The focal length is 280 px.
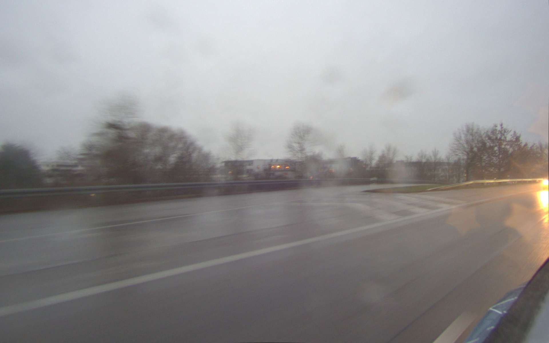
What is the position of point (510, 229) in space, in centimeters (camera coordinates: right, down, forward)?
(627, 153, 743)

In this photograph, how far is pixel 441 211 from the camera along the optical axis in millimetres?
10502

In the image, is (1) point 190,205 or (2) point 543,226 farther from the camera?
(1) point 190,205

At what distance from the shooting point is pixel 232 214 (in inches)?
377

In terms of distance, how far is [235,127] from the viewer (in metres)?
24.0

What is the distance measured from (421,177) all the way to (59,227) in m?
72.2

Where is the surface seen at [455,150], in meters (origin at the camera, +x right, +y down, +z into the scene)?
(24.76, -2.28, 38.04)

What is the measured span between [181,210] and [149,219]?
2.14 meters

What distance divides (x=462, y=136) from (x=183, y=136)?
3844cm

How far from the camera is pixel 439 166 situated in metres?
75.8

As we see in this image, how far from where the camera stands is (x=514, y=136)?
60.9 m

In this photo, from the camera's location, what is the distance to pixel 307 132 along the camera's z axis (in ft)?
104

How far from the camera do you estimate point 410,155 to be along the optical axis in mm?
76430

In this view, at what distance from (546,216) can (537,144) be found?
65.0 meters

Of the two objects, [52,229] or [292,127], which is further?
[292,127]

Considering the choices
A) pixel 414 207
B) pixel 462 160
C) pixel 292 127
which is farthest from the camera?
pixel 462 160

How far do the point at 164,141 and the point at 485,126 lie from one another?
141 ft

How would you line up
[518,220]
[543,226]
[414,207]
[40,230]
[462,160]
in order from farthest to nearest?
[462,160]
[414,207]
[518,220]
[543,226]
[40,230]

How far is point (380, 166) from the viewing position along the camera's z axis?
55.1m

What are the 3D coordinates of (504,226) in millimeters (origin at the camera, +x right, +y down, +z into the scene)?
(6377, 1541, 7758)

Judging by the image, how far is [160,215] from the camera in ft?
31.4

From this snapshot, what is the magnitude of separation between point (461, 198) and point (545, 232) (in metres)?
9.54
